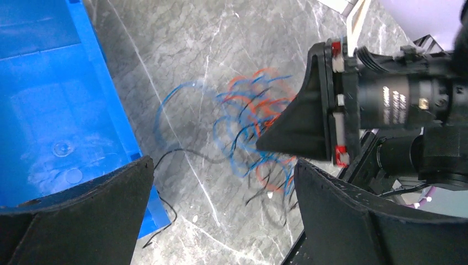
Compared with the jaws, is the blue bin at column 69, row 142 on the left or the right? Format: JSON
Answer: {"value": "left"}
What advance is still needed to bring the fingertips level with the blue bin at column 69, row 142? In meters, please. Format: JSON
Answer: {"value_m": 0.075}
